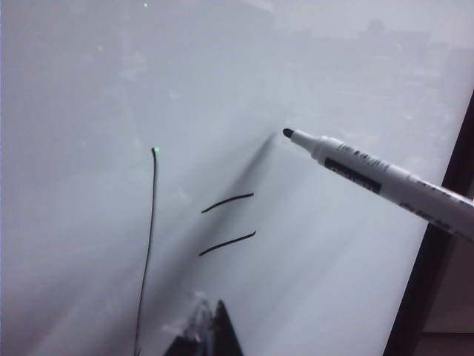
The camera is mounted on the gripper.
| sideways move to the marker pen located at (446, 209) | right: 9 centimeters |
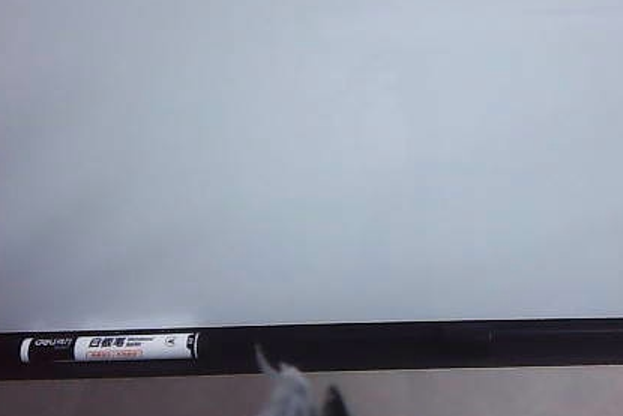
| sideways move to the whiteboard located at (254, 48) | left: 6 centimeters |
